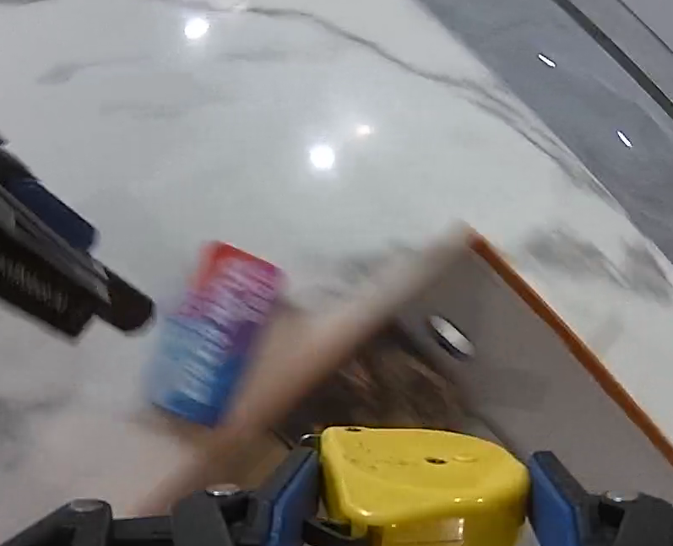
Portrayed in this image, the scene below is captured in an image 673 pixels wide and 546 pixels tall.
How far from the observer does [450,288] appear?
29.5 cm

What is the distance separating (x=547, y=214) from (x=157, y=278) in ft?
0.893

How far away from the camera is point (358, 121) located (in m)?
0.422

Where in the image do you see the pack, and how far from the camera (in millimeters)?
(213,335), 316 millimeters

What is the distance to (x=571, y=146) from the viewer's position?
1.074 m

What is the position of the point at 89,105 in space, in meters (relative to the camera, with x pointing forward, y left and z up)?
(0.369, 0.158, 0.106)

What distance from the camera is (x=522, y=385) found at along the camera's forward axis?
0.979ft

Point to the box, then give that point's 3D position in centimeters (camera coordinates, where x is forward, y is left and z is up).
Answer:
(572,339), at (25.6, -10.0, -2.8)

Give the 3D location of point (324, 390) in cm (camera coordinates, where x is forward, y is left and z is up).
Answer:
(30.8, 0.6, -5.7)

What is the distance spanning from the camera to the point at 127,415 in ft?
0.988

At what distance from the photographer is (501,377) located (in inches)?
12.12

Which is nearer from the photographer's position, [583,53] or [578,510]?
[578,510]

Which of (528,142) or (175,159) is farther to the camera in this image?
(528,142)

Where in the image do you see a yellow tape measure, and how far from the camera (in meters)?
(424,495), 0.116 meters

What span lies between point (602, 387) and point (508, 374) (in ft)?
0.176

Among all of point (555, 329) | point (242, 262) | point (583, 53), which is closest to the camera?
point (555, 329)

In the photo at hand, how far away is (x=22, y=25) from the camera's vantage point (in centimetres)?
38.1

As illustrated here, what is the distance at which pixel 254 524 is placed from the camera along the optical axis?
9.5cm

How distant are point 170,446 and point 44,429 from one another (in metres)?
0.066

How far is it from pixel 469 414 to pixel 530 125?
0.255 metres
